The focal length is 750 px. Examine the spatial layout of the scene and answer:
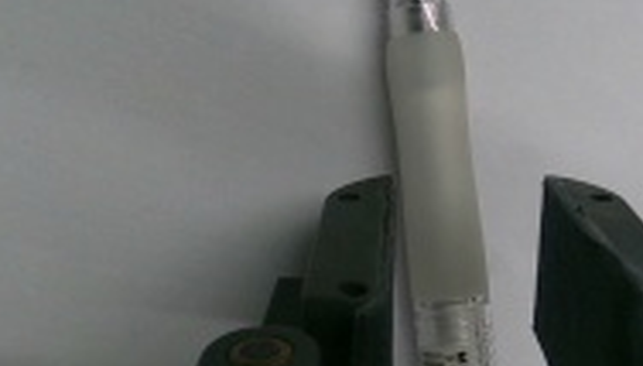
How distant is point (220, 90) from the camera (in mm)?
104

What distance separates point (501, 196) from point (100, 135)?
6.4 centimetres

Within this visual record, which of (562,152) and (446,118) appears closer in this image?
(446,118)

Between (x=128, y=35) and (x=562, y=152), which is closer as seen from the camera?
(x=128, y=35)

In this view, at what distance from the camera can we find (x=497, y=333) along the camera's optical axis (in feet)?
0.401

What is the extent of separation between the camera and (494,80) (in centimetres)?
12.4

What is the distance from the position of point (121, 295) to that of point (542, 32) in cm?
8.2

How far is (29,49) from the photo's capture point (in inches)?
3.72

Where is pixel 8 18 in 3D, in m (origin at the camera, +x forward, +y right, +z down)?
(0.094, -0.036, -0.019)

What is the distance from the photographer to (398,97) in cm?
11.1

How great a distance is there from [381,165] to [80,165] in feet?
0.140

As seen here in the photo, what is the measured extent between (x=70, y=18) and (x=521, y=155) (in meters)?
0.073

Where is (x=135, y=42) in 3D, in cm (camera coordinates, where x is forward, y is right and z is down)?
(10.0, -2.3, -1.8)

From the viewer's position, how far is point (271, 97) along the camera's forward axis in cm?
10.7

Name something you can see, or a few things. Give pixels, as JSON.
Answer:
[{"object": "clear pen", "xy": [429, 135]}]

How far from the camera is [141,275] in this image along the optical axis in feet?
0.323

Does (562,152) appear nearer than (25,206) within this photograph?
No

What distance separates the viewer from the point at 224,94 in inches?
4.11
